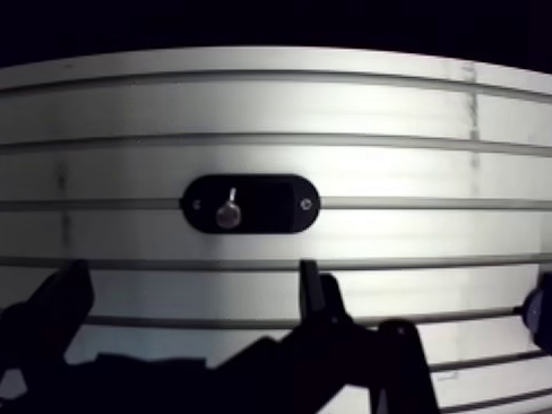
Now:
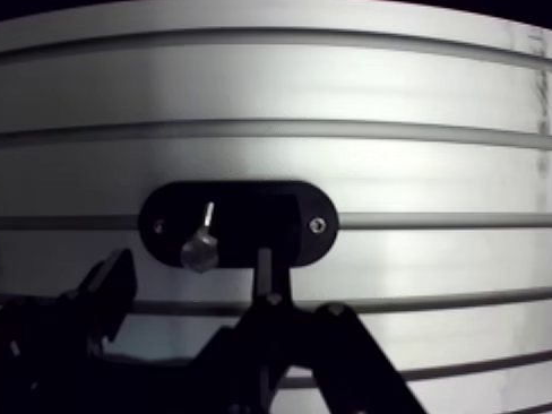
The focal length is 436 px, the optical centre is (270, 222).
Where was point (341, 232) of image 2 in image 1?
[322, 210]
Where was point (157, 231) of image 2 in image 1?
[196, 208]
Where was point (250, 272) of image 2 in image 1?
[258, 236]
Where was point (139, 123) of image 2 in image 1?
[183, 134]
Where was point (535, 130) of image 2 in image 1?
[467, 137]
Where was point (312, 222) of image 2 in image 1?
[302, 202]
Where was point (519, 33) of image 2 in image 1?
[454, 67]
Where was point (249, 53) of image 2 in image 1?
[260, 87]
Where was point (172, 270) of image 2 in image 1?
[205, 237]
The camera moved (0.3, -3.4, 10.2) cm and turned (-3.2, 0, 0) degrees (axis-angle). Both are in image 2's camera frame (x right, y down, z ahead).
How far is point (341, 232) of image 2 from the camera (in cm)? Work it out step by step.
Match in image 1: (322, 210)
Lens distortion: small
Without the rotation = (322, 210) rotated by (3.2, 0, 0) degrees = (322, 186)
Disparity in y = 186 - 232 = -46 px
Pixels from centre = 186 - 222 = -36 px
Depth = (focal length · move down - pixels from centre · move ahead) / disparity = (436 · (-3.4) - (-36) · 10.2) / (-46) = (-1482.4 - (-367.2)) / (-46) = -1115.2 / (-46) = 24.2 cm
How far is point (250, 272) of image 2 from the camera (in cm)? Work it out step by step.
Match in image 1: (258, 236)
Lens distortion: small
Without the rotation = (258, 236) rotated by (3.2, 0, 0) degrees = (258, 212)
Disparity in y = 212 - 272 = -60 px
Pixels from centre = 212 - 222 = -10 px
Depth = (focal length · move down - pixels from centre · move ahead) / disparity = (436 · (-3.4) - (-10) · 10.2) / (-60) = (-1482.4 - (-102)) / (-60) = -1380.4 / (-60) = 23.0 cm
